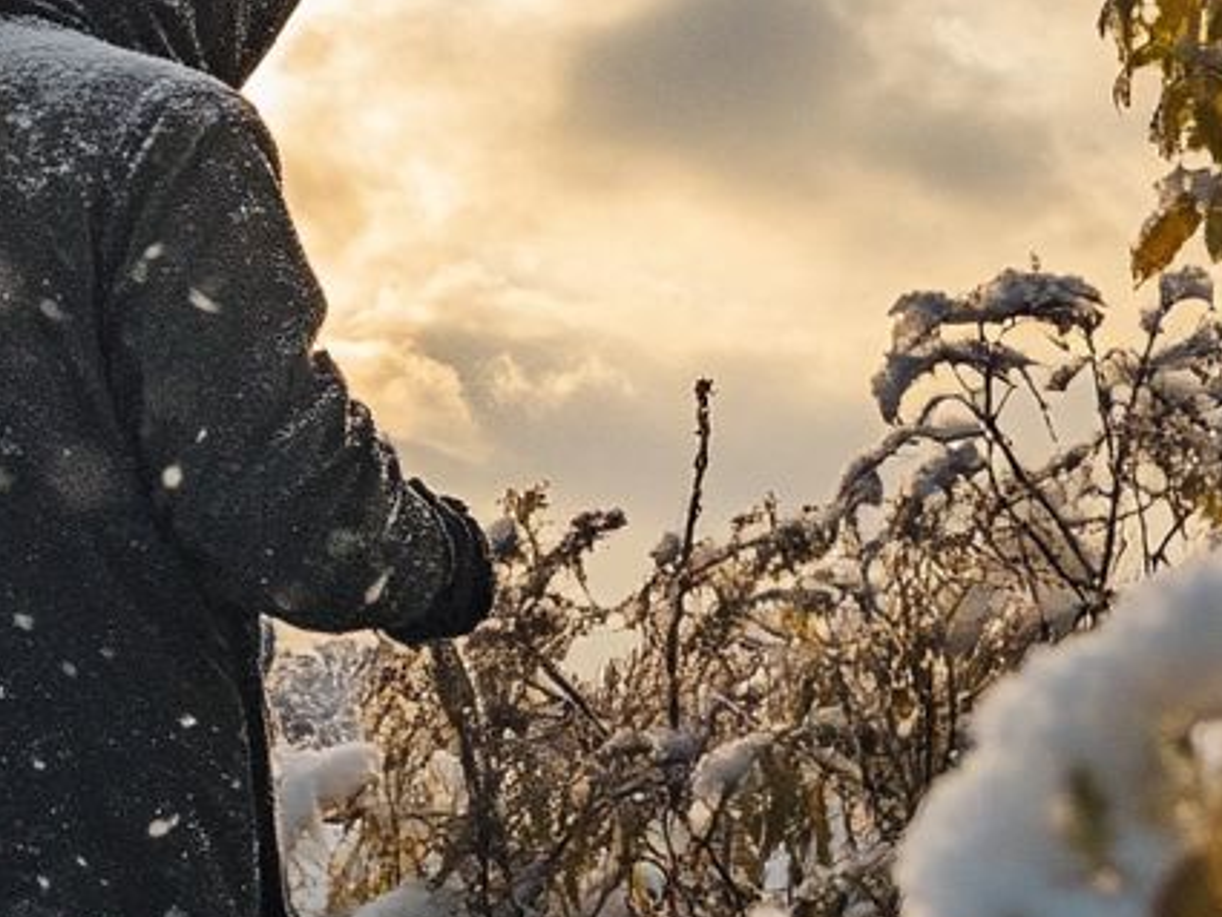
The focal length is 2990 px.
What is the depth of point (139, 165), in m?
2.23
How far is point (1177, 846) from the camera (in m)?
0.96
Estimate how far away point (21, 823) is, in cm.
224.2
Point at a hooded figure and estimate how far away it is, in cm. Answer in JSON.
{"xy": [21, 613], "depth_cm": 224.2}
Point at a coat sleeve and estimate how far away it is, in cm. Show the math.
Position in the image: (268, 406)
Edges: (148, 127), (398, 639)
Span in the image = sqrt((398 - 148)**2 + (639 - 127)**2) = 570 px
Physical span ~ 42.3 cm
Depth = focal length * physical span / span in the image = 2990 * 42.3 / 570 = 221.9 cm
